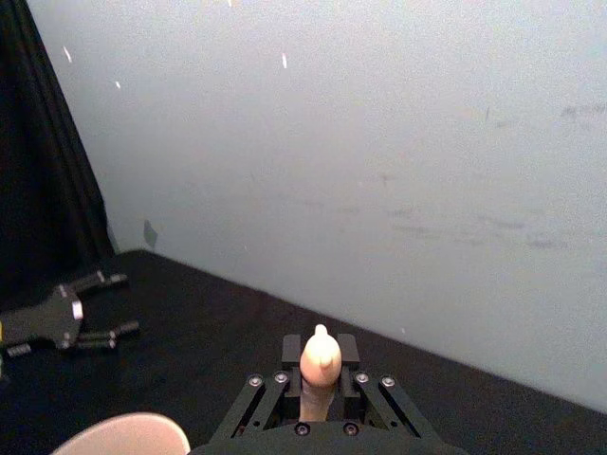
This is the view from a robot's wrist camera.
What's the spatial distance between the point at (505, 146) and the point at (284, 277), in centimetres? Leave out the unit.
=> 37.6
Roughly how far is the point at (242, 46) from the point at (592, 298) in the actual scene, in centimetres? Leave out the unit.
=> 47.9
Say which is more distant from the camera: the point at (301, 136) or the point at (170, 45).
=> point at (170, 45)
What is the depth value of the point at (284, 277), in centimetres? Leave out the unit.
=> 60.4
Is the point at (282, 110) more distant from the camera than 100 cm?
=> No
Looking at this photo, what's the depth of the point at (242, 46), in centimetres? Leave out the unit.
=> 48.6
Quick one: depth of the point at (592, 298), in centimetres? Leave out the unit.
=> 33.5
